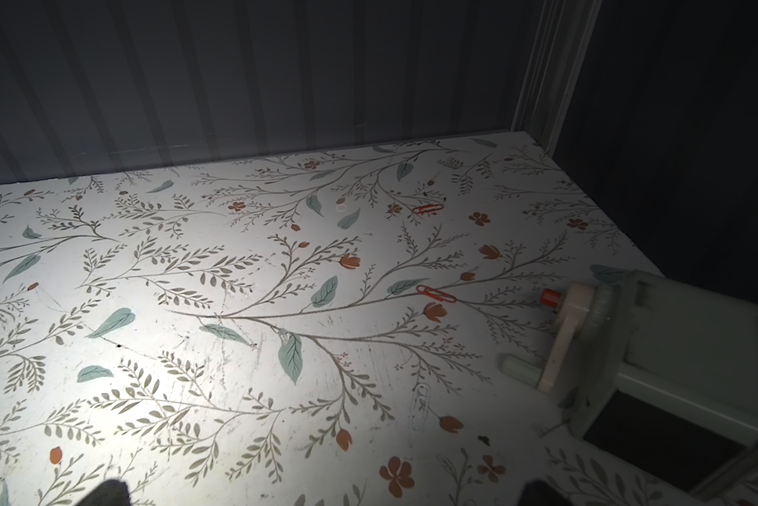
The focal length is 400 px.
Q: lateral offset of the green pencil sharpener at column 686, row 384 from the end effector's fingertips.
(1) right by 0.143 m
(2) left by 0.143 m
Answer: (1) right by 0.143 m
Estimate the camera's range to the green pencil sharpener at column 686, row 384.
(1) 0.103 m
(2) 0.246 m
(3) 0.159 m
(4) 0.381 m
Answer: (3) 0.159 m
